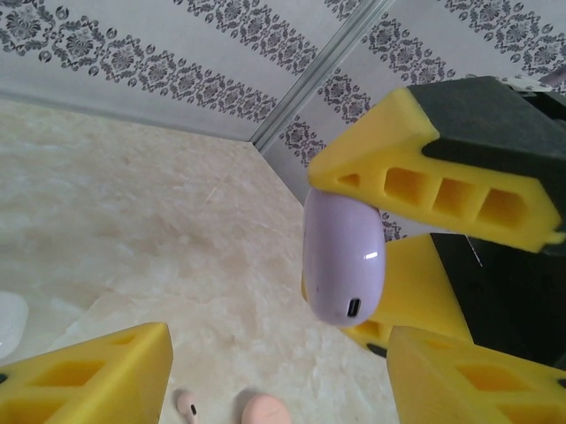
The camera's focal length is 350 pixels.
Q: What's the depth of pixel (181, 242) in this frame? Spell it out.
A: Four hundred five millimetres
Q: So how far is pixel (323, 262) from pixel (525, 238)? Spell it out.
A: Fifty-one millimetres
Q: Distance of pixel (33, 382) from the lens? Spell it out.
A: Sixty-three millimetres
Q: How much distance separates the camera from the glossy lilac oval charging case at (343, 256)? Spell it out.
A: Ninety-eight millimetres
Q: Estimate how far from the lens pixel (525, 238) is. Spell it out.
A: Eighty-four millimetres
